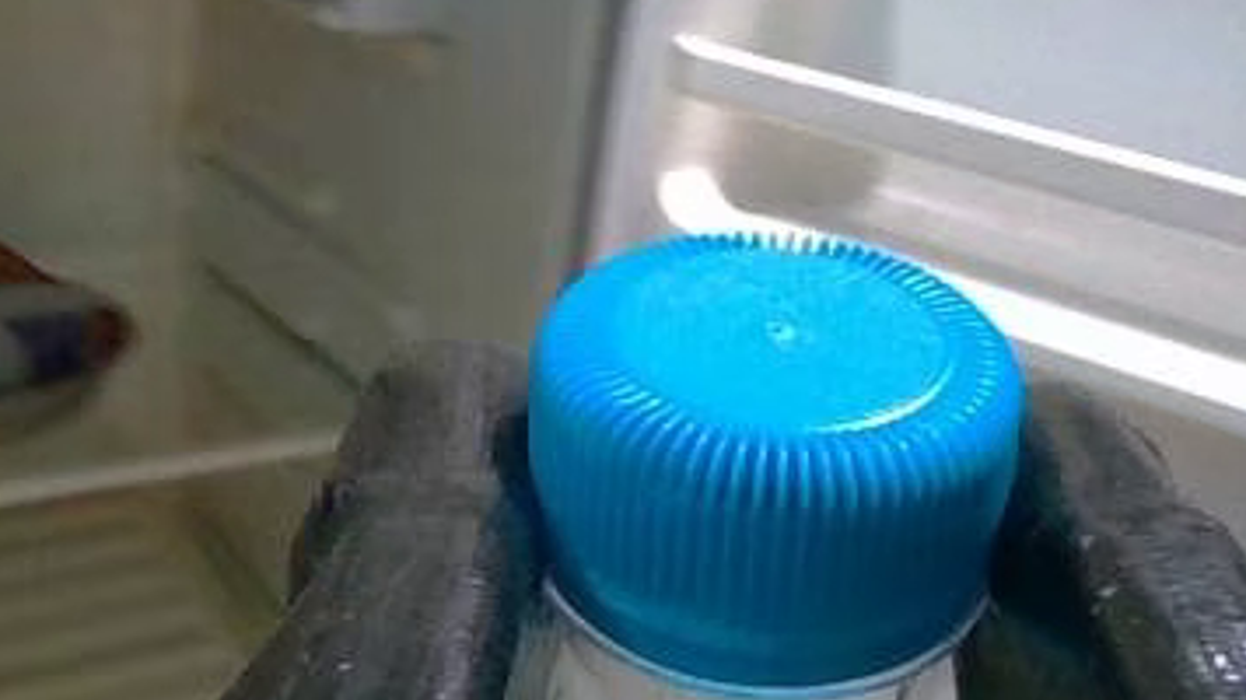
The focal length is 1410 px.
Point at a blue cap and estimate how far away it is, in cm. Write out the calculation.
Position in the image: (768, 453)
Opposite edges: (527, 438), (1008, 486)
Apparent span = √((1008 - 527)² + (486 - 438)²) = 483 px
Actual span ≈ 2.8 cm
Depth = focal length × actual span / apparent span = 1410 × 2.8 / 483 = 8.2 cm
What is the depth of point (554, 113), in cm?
51.3
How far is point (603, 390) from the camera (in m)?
0.080
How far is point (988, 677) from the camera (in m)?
0.087
